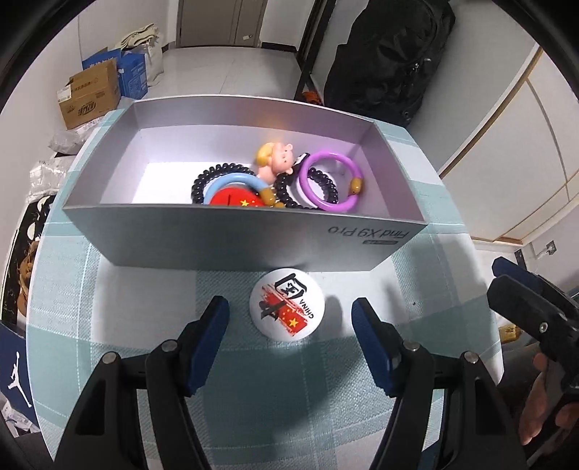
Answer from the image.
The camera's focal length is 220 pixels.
Comparing the grey cardboard box at column 231, row 238 with the white round badge at column 287, row 302, the object at greater depth is the white round badge.
The distance between the camera and the small blond figurine at column 274, row 157 comes out to 0.145 meters.
Between the red round badge at column 231, row 199 and the spot at column 241, row 240, the one more in the foreground is the spot at column 241, row 240.
The distance between the lens and the spot at column 464, row 226 is 0.209 meters.
The Euclidean distance from the grey cardboard box at column 231, row 238 to the red round badge at column 231, row 199 measures 0.044 meters.
Of the spot at column 266, row 136 and the spot at column 379, row 331, the one nearer the lens is the spot at column 379, row 331.
The estimated depth of the spot at column 254, row 190 from the camera is 0.151 meters.
The range from the camera to the spot at column 270, row 156 is 0.146 meters.
